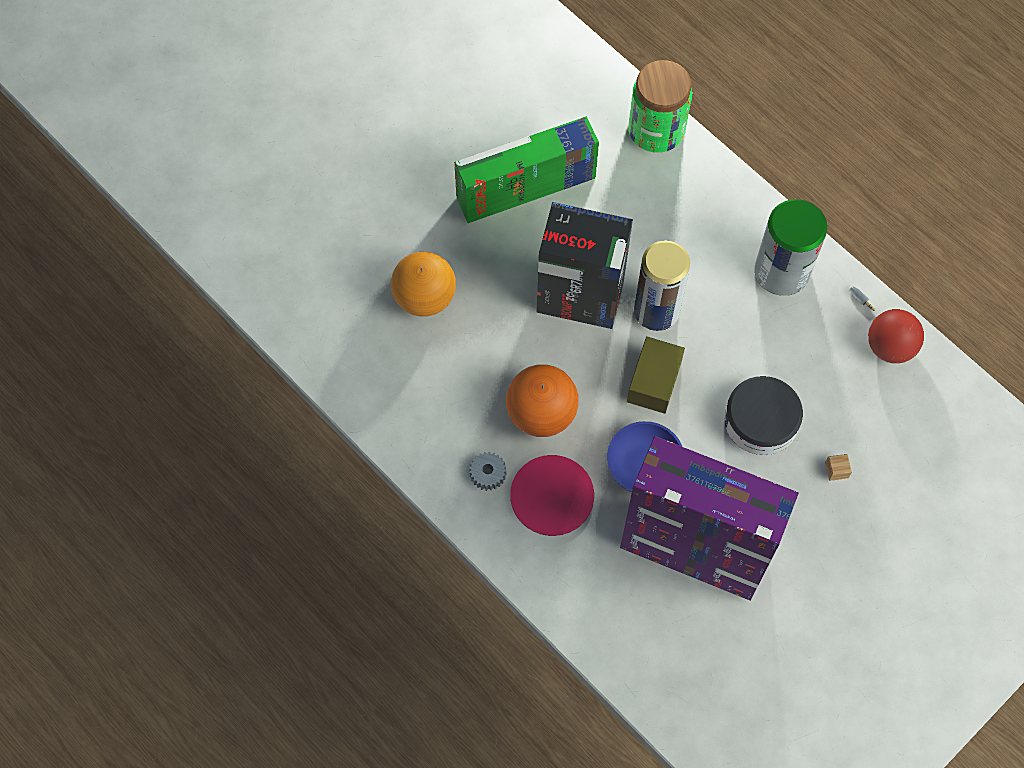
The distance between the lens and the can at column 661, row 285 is 1.85 metres.
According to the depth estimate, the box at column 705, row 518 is 1.67 metres from the camera.
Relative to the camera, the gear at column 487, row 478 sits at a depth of 1.88 metres.
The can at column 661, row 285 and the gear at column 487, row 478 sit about 0.29 metres from each other.
